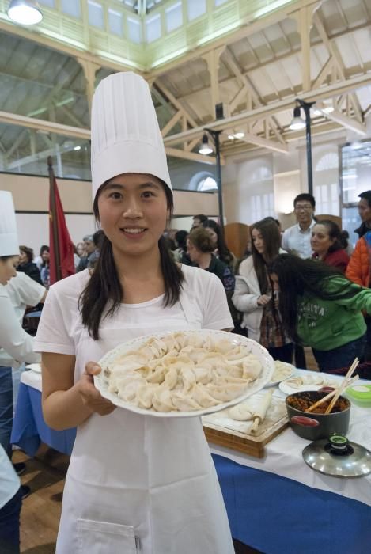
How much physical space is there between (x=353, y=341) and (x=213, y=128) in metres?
6.30

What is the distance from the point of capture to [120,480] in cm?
83

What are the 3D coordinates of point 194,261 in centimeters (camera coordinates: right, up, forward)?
(8, 13, 313)

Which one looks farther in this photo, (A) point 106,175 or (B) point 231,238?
(B) point 231,238

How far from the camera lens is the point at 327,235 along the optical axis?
289cm

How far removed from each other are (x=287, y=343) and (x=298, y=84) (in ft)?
26.3

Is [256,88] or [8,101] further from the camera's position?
[256,88]

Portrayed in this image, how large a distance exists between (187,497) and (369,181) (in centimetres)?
1058

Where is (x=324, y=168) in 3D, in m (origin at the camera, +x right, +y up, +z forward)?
(3.83, 2.97, 10.61)

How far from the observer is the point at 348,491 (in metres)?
1.10

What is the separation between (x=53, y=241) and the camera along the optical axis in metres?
3.18

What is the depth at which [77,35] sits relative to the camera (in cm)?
729

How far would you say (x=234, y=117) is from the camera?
7070 millimetres

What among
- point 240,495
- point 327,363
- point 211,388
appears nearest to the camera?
point 211,388

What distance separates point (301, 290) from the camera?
2115 mm

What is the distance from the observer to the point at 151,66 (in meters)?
8.28

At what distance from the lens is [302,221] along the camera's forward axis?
362cm

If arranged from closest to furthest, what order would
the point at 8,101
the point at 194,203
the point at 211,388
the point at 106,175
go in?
1. the point at 211,388
2. the point at 106,175
3. the point at 8,101
4. the point at 194,203

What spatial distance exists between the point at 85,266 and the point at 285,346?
2903 millimetres

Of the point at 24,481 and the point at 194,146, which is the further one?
the point at 194,146

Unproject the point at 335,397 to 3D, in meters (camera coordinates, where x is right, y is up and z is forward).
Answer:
(0.49, -0.40, 1.27)

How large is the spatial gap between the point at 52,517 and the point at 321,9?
8624mm

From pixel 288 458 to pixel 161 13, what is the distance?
29.2 ft
